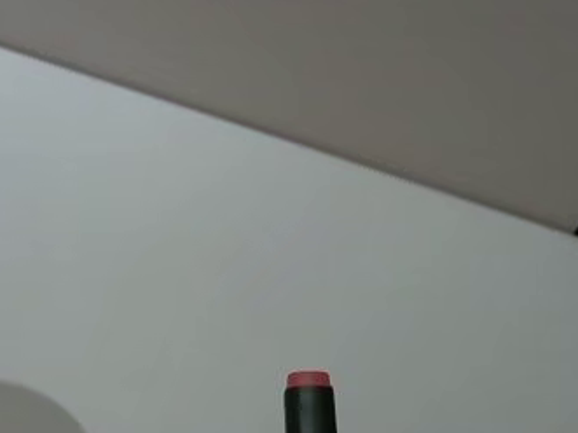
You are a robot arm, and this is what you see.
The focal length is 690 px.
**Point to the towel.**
Not in the image

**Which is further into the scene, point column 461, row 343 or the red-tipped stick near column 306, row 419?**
Point column 461, row 343

